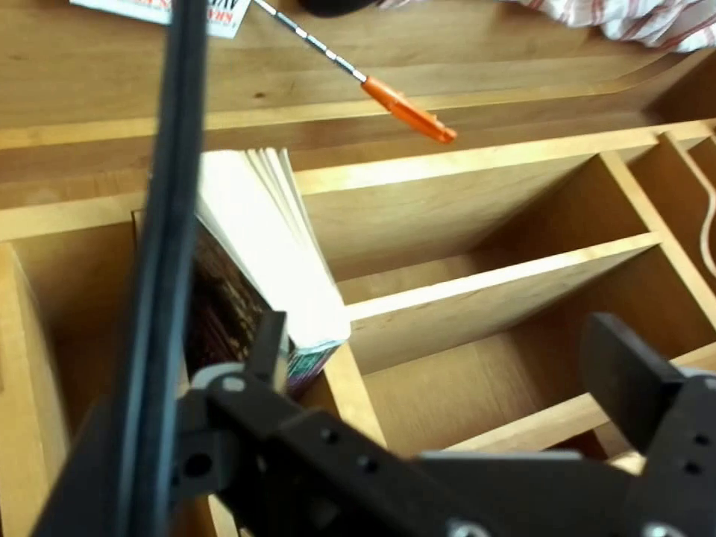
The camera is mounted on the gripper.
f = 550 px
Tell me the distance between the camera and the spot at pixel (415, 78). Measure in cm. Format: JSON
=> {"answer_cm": 51.4}
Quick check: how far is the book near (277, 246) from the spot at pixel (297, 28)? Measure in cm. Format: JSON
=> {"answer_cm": 21.1}
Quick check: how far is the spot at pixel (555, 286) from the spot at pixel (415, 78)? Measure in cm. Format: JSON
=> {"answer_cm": 23.8}
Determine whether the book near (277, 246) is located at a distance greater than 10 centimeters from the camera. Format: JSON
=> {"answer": true}
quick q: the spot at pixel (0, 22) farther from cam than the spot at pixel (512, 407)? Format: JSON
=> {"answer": false}
